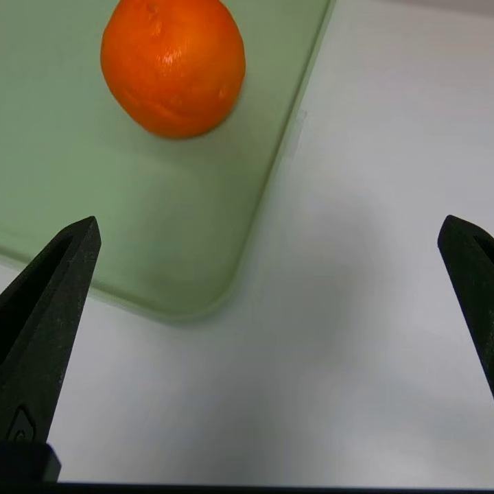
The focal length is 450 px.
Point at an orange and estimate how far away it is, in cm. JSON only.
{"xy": [173, 65], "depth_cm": 20.1}
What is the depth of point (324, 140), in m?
0.254
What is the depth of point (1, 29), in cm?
30.8
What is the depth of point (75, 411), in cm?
24.0
